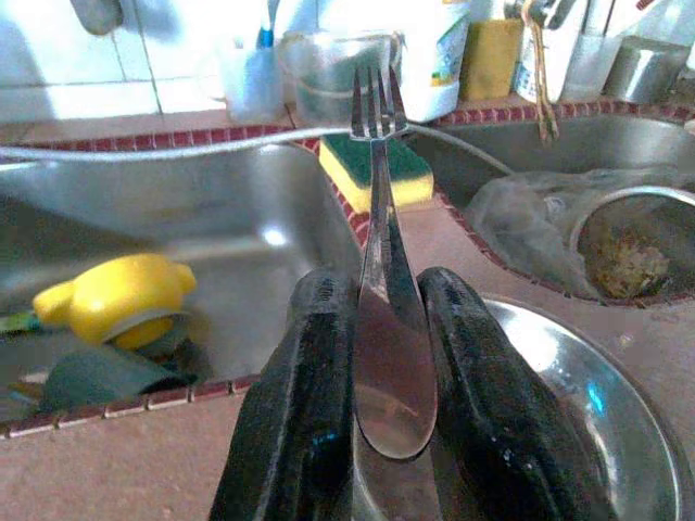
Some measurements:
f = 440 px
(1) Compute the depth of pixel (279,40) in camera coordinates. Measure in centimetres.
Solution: around 44.3 centimetres
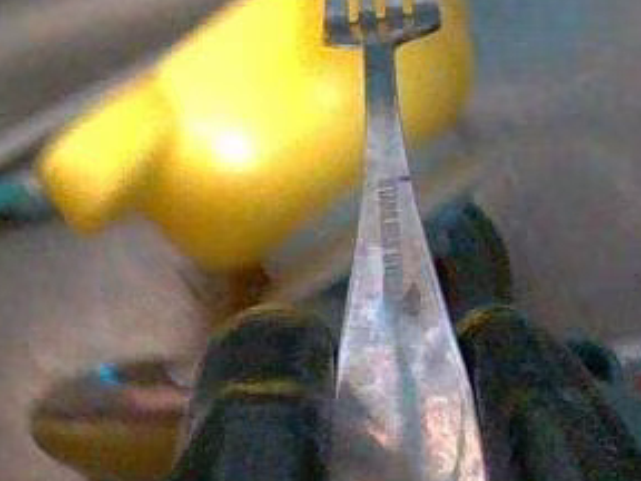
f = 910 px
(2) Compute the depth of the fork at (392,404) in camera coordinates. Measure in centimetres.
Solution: around 9.0 centimetres
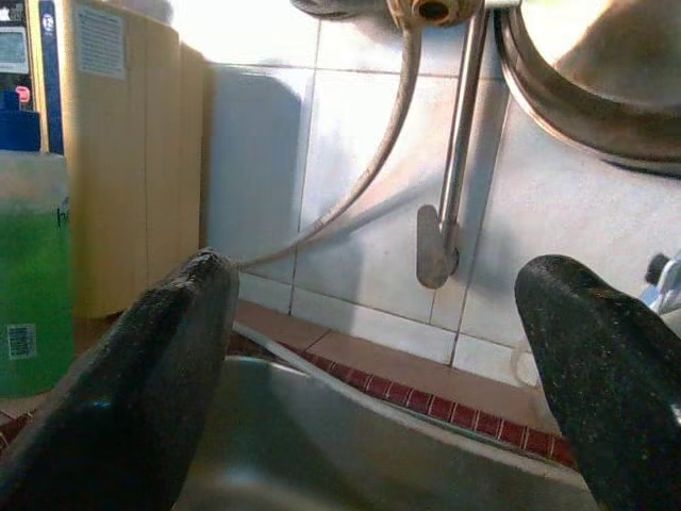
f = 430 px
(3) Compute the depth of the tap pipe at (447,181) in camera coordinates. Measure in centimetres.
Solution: around 37.1 centimetres
